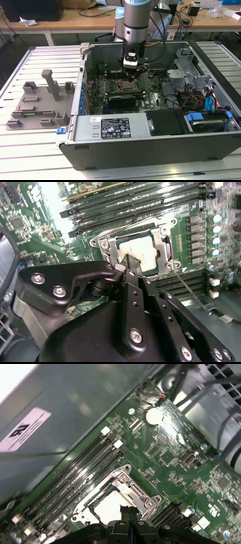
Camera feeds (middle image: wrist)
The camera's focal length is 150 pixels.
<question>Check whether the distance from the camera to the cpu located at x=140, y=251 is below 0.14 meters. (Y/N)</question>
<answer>N</answer>
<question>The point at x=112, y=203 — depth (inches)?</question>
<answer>6.2 inches</answer>
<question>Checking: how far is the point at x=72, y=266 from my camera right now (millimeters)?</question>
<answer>96 millimeters</answer>
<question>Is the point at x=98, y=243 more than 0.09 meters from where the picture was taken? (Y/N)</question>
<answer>Y</answer>
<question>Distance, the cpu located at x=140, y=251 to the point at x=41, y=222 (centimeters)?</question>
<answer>11.8 centimeters</answer>
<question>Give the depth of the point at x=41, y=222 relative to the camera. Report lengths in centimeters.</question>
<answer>16.7 centimeters</answer>
